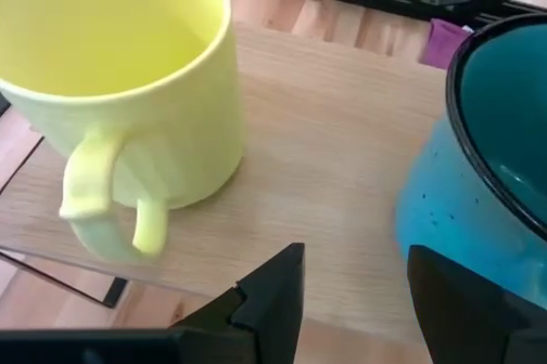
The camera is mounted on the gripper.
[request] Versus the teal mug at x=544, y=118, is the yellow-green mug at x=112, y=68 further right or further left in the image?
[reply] left
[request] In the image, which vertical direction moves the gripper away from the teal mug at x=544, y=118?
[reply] down
